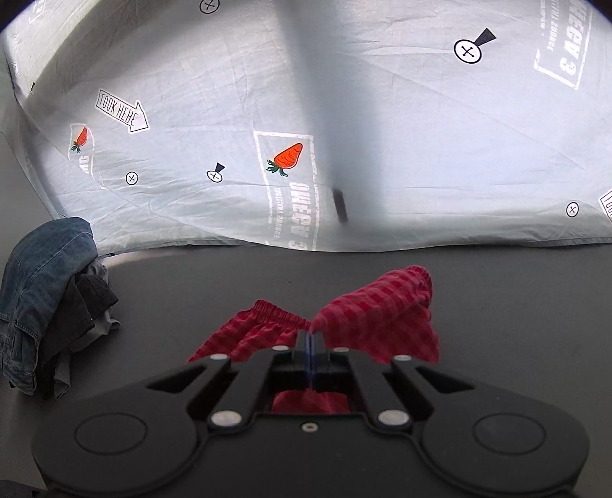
### Check: the spot at 177,42 nearer than 65 centimetres to camera? True or false?
True.

### How far does the camera sit from the spot at 535,161?
27.9 centimetres.

### How far apart are the spot at 297,327 and the spot at 490,295 in real space, point to point?
25.7 centimetres.

### Depth reading at the pale printed sheet at pixel 421,134?
29.9 centimetres.

### So how far away from us is the spot at 174,167 in this picture?
43.3 centimetres.

### Camera distance of the spot at 297,327?
34.3 centimetres.

### Please tell me the depth of the spot at 490,295 as seen from the camera.
32.2 centimetres.

